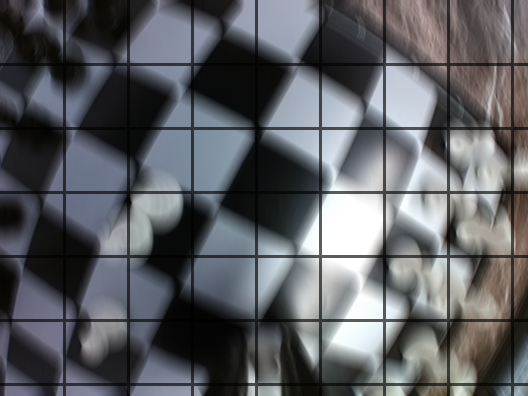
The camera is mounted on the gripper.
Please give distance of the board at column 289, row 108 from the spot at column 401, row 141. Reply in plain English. approx 0.050 meters
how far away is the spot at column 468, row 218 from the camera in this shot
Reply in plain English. The spot at column 468, row 218 sits about 0.106 meters away.
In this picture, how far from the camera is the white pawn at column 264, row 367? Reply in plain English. Roughly 0.083 meters from the viewpoint.
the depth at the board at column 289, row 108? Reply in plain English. Depth: 0.101 meters.
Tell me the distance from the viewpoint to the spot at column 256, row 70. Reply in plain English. It's about 0.099 meters away.
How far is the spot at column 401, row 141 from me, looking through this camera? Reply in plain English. Close to 0.107 meters.
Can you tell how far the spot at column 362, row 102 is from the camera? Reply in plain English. Close to 0.105 meters.
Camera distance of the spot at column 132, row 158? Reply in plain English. 0.094 meters, roughly.
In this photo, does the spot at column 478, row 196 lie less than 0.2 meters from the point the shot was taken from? Yes
